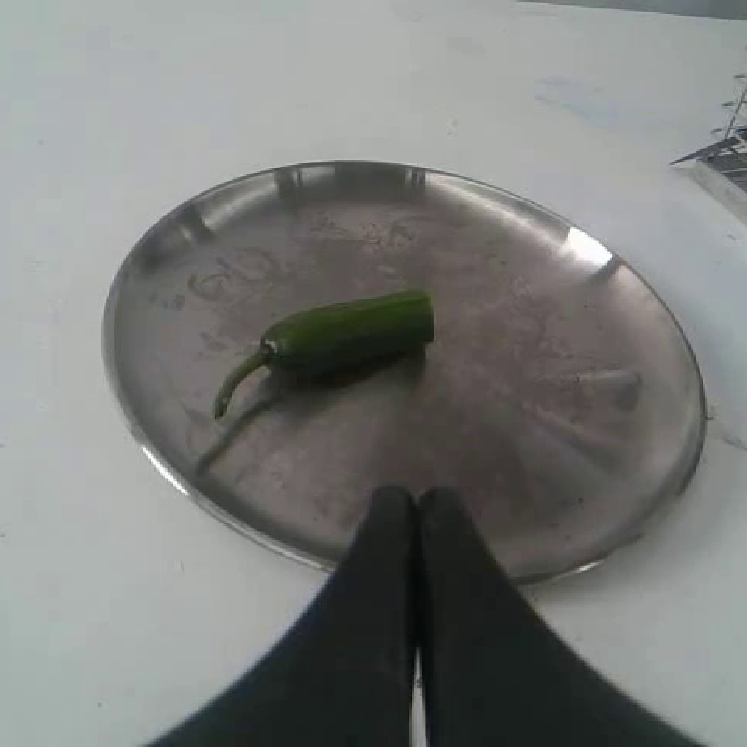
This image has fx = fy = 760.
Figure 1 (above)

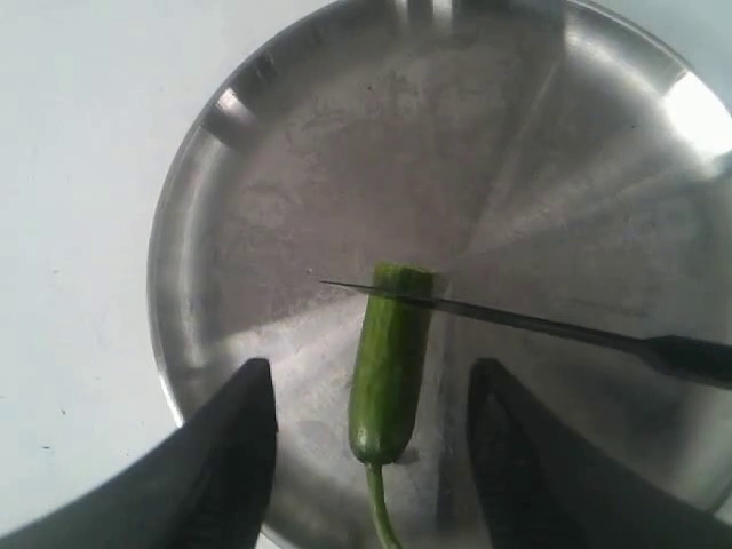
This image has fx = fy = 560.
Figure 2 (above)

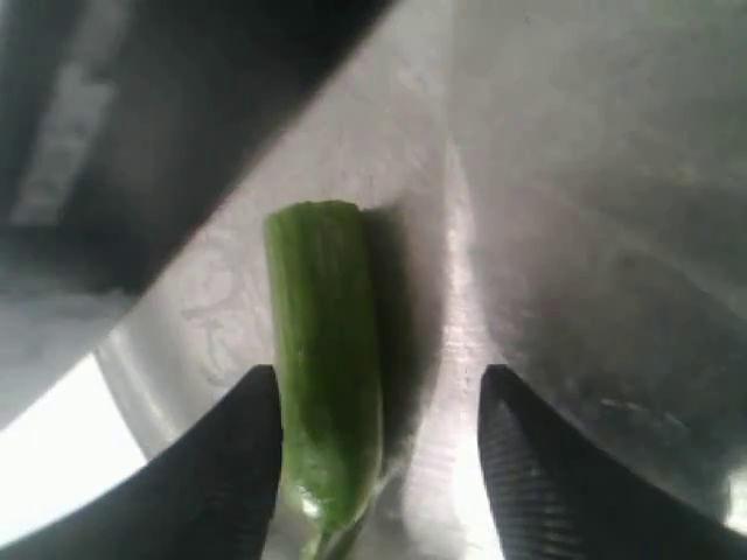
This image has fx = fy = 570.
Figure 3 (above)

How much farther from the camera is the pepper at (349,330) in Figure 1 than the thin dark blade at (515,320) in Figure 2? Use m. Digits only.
0.076

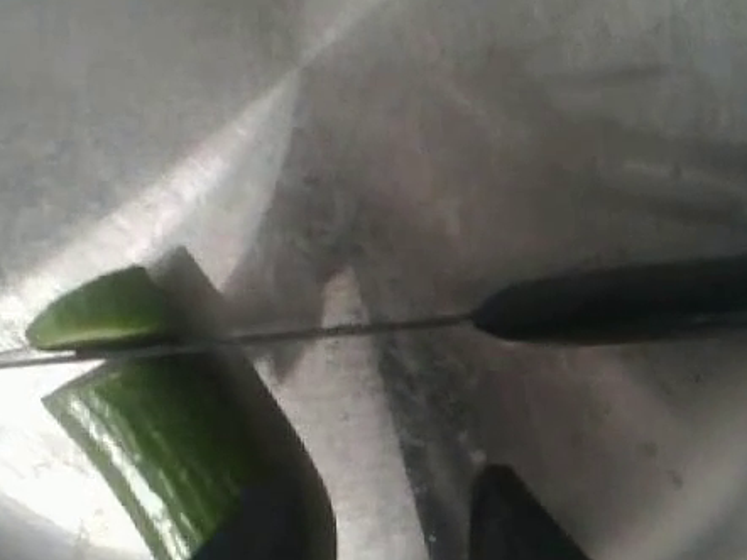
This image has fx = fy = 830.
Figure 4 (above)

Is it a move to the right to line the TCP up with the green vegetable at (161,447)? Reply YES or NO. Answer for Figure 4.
NO

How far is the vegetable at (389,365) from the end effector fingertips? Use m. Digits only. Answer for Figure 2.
0.083

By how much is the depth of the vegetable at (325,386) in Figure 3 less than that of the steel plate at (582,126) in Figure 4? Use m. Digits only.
0.039

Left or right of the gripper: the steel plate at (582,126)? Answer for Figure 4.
right

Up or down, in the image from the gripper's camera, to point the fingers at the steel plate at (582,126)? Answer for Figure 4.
up

